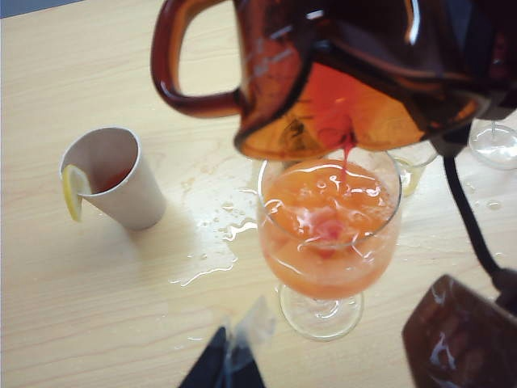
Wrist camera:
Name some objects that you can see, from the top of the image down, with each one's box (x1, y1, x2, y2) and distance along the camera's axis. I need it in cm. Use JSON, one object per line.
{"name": "stemmed glass", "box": [469, 120, 517, 170], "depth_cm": 39.9}
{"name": "white paper cup", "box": [60, 127, 166, 230], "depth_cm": 31.6}
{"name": "stemmed glass", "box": [258, 149, 401, 340], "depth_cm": 18.7}
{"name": "lemon slice", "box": [62, 164, 91, 221], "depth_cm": 30.6}

